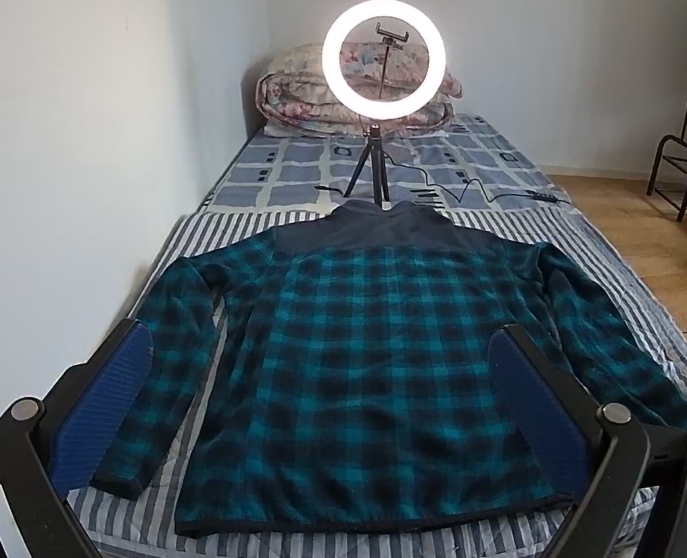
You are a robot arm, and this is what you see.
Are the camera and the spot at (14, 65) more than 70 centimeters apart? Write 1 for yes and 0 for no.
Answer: 0
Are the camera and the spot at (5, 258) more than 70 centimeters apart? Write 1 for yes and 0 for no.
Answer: 0
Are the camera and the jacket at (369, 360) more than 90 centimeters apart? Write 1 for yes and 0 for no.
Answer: 0
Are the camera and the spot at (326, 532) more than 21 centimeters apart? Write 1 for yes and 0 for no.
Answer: 1
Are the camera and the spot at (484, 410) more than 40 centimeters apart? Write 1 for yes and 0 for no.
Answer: 1
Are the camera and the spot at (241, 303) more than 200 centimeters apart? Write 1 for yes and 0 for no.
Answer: 0
